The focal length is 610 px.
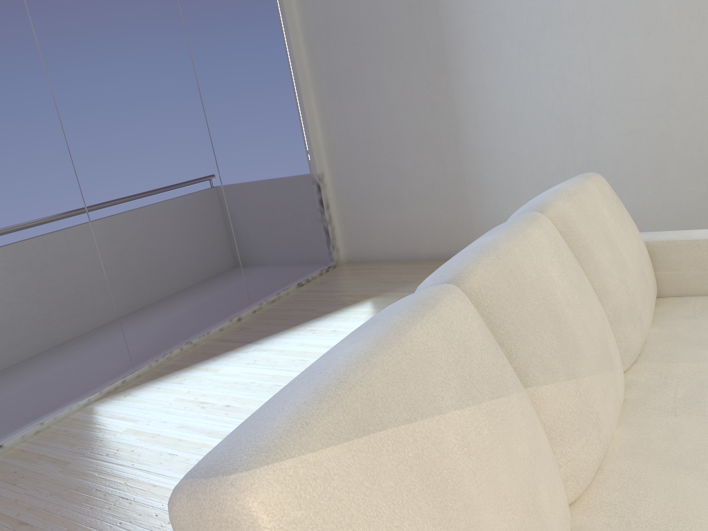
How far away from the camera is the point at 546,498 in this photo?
3.30 ft

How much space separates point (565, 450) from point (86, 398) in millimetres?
2663

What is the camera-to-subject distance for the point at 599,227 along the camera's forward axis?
5.74 feet

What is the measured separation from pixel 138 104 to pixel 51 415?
1739 mm

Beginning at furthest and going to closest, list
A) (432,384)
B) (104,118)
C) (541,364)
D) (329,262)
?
(329,262), (104,118), (541,364), (432,384)

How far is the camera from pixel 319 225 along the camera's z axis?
4.89 metres

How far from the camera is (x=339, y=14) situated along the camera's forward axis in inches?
176

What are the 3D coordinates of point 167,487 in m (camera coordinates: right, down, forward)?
(-0.68, 0.81, 2.24)

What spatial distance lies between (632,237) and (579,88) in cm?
212

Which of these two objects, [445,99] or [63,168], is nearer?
[63,168]

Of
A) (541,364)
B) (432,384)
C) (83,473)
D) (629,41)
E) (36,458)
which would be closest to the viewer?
(432,384)

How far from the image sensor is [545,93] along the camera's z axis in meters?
3.88

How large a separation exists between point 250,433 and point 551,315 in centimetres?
76

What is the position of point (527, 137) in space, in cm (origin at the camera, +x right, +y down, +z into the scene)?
(114, -84, 402)

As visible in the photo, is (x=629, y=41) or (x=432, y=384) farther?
(x=629, y=41)

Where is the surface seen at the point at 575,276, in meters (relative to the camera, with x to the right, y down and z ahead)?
(0.53, 0.03, 1.46)

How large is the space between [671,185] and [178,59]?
3064mm

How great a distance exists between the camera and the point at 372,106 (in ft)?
14.9

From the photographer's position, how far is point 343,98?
4646mm

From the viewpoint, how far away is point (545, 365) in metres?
1.19

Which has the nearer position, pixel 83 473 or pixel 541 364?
pixel 541 364

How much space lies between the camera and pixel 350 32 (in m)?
4.45

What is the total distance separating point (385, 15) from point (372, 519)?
162 inches
